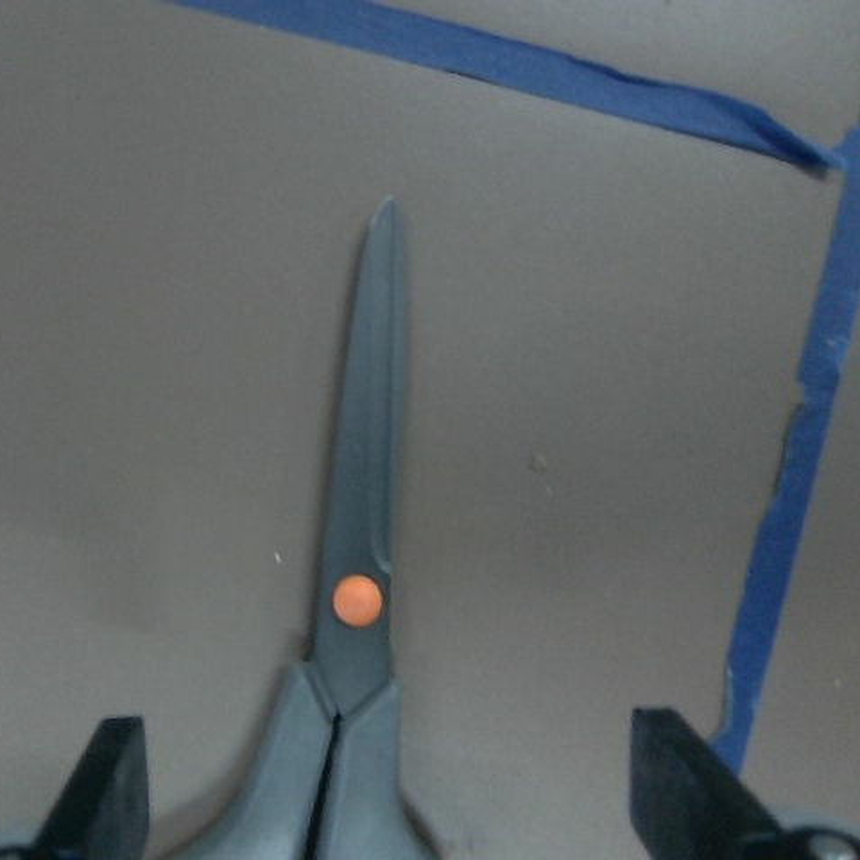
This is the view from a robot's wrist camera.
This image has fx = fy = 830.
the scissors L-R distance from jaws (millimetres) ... left: 12
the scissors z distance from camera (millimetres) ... 175
